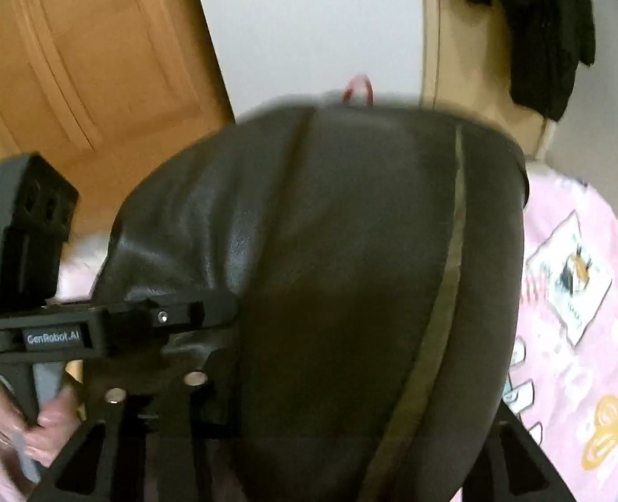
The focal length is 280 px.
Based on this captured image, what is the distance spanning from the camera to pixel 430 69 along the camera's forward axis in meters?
0.910

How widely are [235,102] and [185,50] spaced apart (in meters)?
0.363

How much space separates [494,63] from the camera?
0.828 meters

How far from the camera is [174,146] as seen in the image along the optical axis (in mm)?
924

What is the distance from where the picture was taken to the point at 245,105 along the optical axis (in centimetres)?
103.0

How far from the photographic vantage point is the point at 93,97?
65.9cm

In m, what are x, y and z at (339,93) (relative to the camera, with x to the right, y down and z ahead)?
(0.130, -0.657, 1.019)

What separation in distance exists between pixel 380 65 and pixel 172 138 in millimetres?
874

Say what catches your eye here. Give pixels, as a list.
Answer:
- wooden wardrobe door (73, 66)
- pink printed bedspread (586, 319)

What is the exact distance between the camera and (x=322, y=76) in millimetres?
958

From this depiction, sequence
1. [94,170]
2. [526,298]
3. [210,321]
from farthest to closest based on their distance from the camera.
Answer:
[94,170]
[526,298]
[210,321]

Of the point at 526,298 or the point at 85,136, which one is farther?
the point at 85,136

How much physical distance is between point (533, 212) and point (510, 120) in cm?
115.5

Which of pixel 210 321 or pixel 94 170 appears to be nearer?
pixel 210 321

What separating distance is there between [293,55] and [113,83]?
68.0 centimetres

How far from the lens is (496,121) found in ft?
3.487

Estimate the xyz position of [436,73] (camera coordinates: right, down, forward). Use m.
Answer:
(0.554, -0.770, 0.919)

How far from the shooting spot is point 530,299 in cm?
28.9
